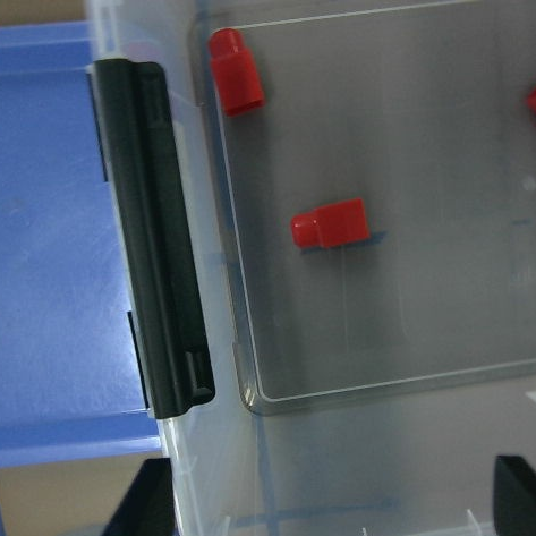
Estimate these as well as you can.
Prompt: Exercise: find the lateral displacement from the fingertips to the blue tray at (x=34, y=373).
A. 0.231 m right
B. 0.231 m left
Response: B

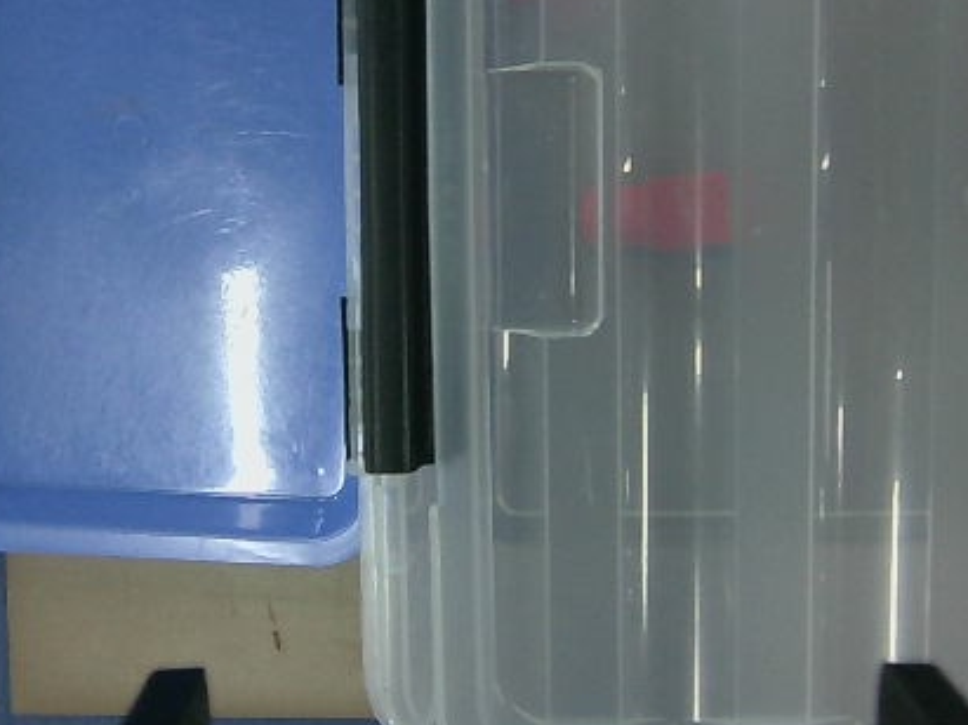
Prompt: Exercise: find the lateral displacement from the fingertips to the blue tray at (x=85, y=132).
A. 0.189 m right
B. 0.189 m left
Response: B

